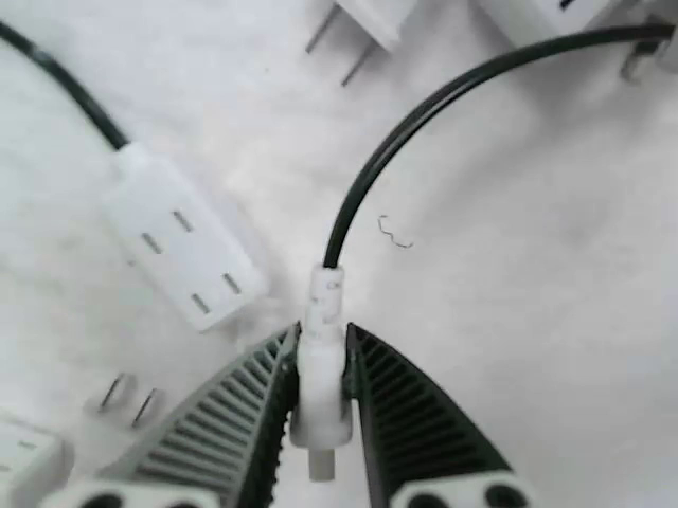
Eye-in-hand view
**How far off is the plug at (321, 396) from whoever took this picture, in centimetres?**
Close to 11.4 cm.

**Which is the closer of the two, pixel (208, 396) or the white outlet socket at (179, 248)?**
The nearer one is pixel (208, 396).

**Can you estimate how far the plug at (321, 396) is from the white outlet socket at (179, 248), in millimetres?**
Looks like 78 mm.

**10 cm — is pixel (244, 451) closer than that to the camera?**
yes

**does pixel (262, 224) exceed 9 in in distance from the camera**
no

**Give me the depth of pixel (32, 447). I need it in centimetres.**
About 19.0 cm from the camera.

